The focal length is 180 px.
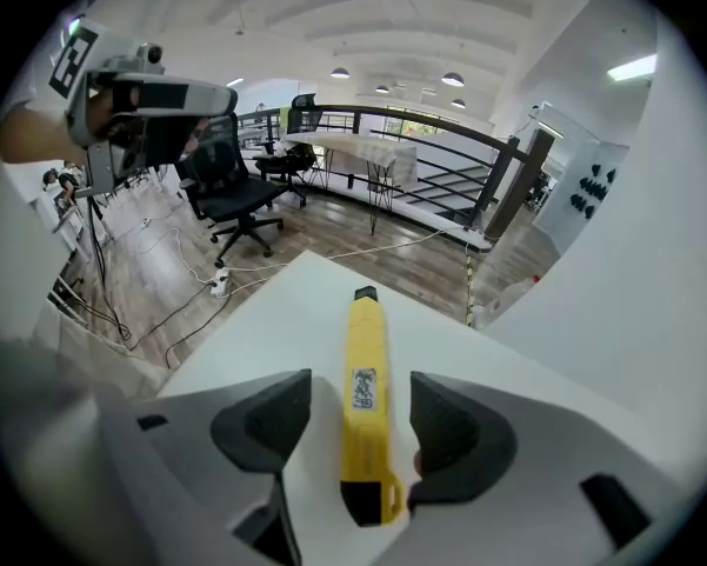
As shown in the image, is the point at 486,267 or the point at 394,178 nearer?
the point at 394,178

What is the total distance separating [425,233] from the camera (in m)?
1.73

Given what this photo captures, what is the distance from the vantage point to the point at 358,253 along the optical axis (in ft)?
4.70

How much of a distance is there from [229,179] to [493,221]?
95.34 inches

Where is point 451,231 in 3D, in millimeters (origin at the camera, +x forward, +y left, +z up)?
(1683, -1023, 549)

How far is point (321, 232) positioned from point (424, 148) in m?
1.31

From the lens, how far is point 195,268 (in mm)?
1178

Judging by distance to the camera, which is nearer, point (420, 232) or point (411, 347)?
point (411, 347)

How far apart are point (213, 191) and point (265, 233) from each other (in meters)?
0.57

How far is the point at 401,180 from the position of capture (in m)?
1.30

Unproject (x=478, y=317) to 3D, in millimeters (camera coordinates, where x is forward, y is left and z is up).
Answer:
(1045, -849, -232)

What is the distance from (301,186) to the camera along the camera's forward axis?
2.10 m

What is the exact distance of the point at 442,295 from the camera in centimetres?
121.1

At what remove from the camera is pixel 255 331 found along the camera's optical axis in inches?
5.33

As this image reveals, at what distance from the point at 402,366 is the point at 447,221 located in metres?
2.09

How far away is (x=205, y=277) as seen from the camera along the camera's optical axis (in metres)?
1.14

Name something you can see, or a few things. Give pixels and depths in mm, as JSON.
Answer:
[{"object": "white tabletop", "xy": [287, 307], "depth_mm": 153}]
